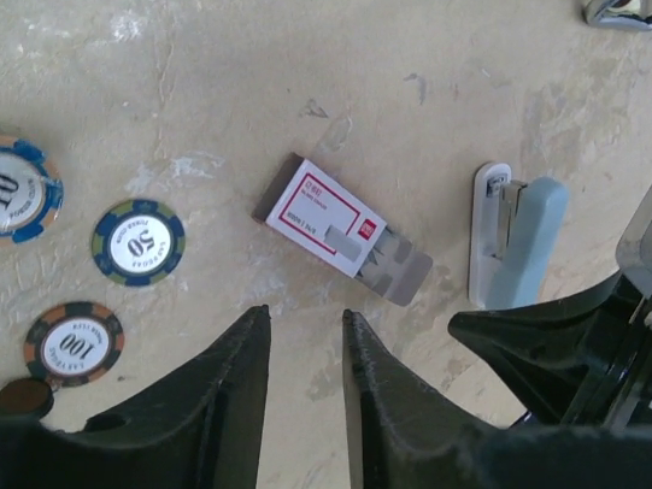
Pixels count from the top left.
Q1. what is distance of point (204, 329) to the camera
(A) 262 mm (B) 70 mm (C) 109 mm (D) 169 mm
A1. (A)

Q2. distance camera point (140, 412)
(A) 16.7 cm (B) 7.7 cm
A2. (B)

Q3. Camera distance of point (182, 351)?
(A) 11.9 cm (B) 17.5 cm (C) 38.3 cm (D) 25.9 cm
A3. (D)

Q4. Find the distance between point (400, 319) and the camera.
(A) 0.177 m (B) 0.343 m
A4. (B)

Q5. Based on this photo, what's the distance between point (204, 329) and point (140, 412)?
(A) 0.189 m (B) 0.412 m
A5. (A)

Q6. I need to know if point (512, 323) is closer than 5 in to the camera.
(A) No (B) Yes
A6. (A)

